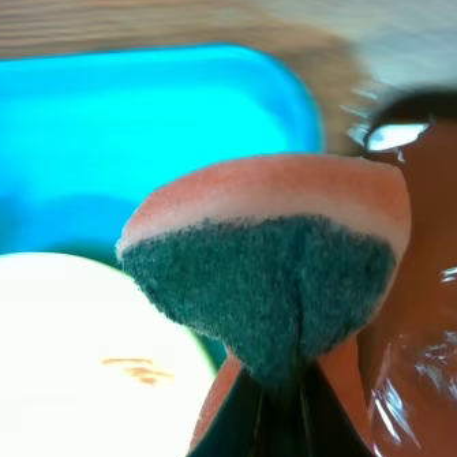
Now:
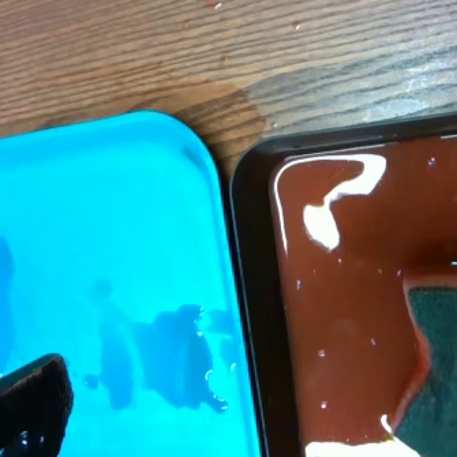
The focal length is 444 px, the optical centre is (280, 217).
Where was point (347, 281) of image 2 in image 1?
[442, 265]
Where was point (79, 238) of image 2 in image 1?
[118, 188]
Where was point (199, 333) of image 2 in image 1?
hidden
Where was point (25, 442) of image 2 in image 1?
on the gripper
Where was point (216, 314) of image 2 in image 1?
hidden
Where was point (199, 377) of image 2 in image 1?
hidden
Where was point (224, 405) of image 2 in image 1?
hidden
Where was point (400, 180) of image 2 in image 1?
out of view
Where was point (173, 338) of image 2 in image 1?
hidden
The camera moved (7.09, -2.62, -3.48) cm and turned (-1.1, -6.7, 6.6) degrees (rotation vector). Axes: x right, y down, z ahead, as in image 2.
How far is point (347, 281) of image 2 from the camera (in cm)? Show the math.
In image 1: (442, 265)
Lens distortion: small
With the camera's turn undone = (442, 265) rotated by (1.1, 6.7, -6.6) degrees = (508, 236)
Disparity in x = 508 - 347 = 161 px
Pixels from centre = 508 - 280 = 228 px
Depth = (focal length * move right - pixels from centre * move ahead) / disparity = (444 * 7.09 - 228 * (-3.48)) / 161 = (3147.96 - (-793.44)) / 161 = 3941.4 / 161 = 24.5 cm
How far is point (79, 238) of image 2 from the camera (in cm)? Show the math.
In image 1: (118, 188)
Lens distortion: small
With the camera's turn undone = (118, 188) rotated by (1.1, 6.7, -6.6) degrees = (172, 196)
Disparity in x = 172 - 79 = 93 px
Pixels from centre = 172 - 280 = -108 px
Depth = (focal length * move right - pixels from centre * move ahead) / disparity = (444 * 7.09 - (-108) * (-3.48)) / 93 = (3147.96 - 375.84) / 93 = 2772.12 / 93 = 29.8 cm
